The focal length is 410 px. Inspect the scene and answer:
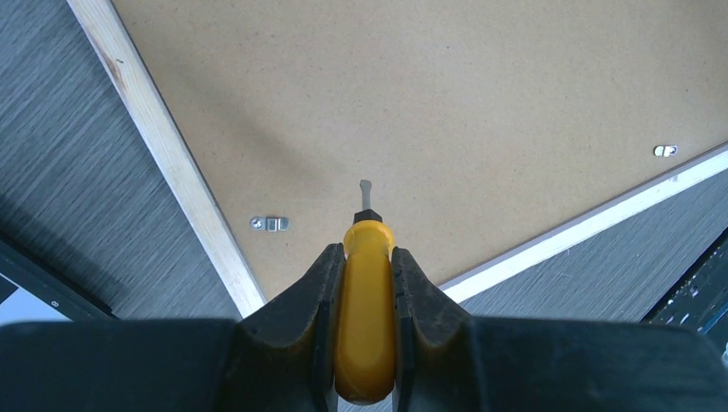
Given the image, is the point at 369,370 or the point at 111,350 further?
the point at 369,370

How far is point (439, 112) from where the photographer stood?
0.844 feet

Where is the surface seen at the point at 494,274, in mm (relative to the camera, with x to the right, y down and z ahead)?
(94, 49, 292)

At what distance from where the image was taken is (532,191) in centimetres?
28.9

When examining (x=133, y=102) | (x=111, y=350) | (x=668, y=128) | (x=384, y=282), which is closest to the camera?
(x=111, y=350)

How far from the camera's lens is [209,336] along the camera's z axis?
35 millimetres

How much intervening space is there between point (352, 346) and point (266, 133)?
16.6 cm

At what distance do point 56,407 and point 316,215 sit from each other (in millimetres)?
227

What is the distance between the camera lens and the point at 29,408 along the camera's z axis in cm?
3.0

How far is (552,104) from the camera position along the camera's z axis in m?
0.275

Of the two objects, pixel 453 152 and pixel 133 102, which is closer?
pixel 133 102

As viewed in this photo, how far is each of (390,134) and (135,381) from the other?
0.232 meters

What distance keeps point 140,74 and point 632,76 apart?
0.315m

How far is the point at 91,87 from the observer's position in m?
0.218

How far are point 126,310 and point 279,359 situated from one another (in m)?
0.250

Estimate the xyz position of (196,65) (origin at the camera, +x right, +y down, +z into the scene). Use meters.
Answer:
(-0.089, -0.075, 0.218)

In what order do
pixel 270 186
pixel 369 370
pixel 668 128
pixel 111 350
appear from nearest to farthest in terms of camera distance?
1. pixel 111 350
2. pixel 369 370
3. pixel 270 186
4. pixel 668 128

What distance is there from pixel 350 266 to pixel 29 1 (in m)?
0.212

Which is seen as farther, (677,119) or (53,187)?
(677,119)

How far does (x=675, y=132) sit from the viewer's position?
30.8 cm

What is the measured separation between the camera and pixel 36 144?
218 mm

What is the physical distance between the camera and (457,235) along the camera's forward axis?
0.284 meters

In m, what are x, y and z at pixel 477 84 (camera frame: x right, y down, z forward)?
(0.073, -0.078, 0.259)
